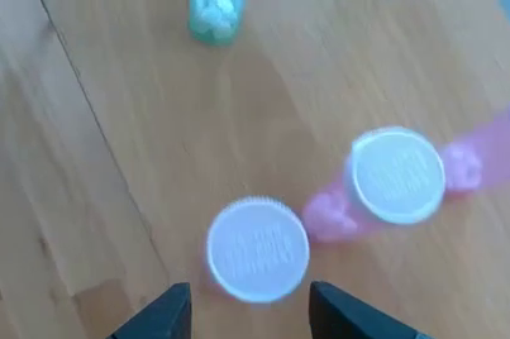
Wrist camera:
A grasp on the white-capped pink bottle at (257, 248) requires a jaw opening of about 2.8 centimeters.
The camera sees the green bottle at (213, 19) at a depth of 17.2 centimeters.
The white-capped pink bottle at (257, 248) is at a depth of 11.2 centimeters.
